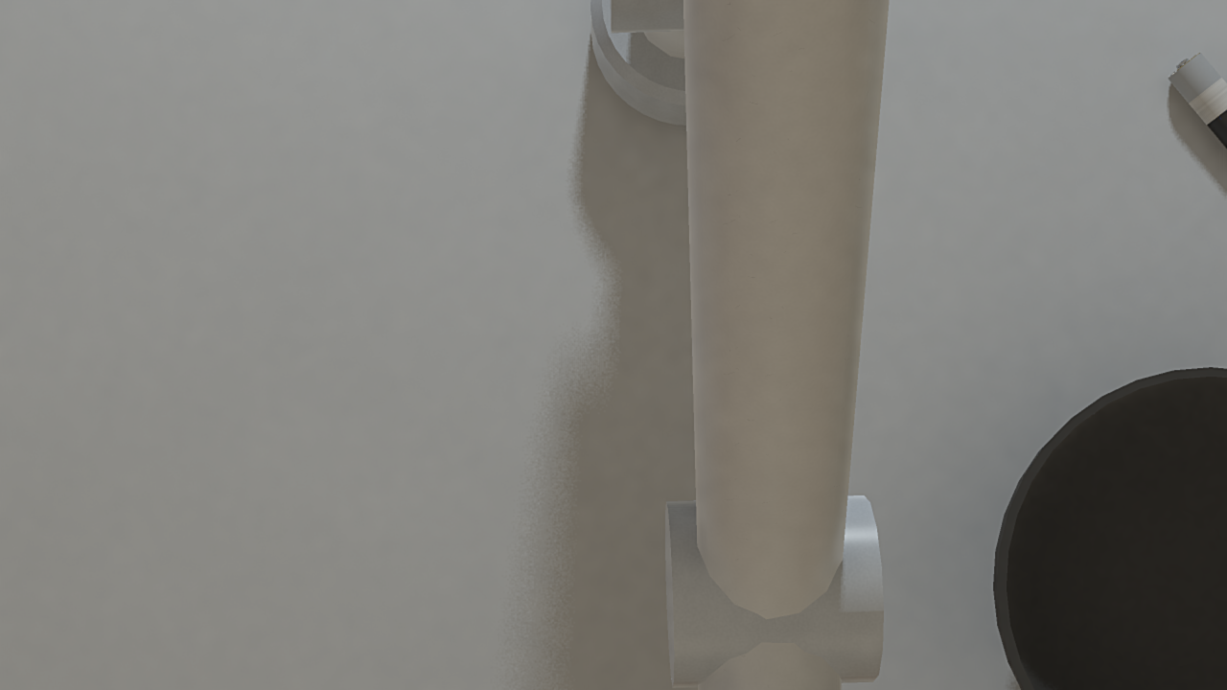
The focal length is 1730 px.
How far away from the viewer does the spot at pixel [645, 598] sit?
Answer: The depth is 60.6cm.
What's the depth to the spot at pixel [1214, 687]?
Answer: Somewhere near 59.6cm.
is the camera less than 30cm away from the spot at pixel [865, 347]
True or false?
Answer: False.
Compute the norm of the vector from the spot at pixel [373, 78] to the spot at pixel [1214, 687].
Answer: They're about 36.6cm apart.
Find the distance between the spot at pixel [371, 275] and the camera.
Answer: I'd estimate 62.0cm.
Distance of the spot at pixel [1062, 531] from camera < 25cm? True or false?
Answer: False.
How much distance lies between the spot at pixel [645, 598] and the spot at pixel [865, 347], point to point?
Answer: My estimate is 11.8cm.
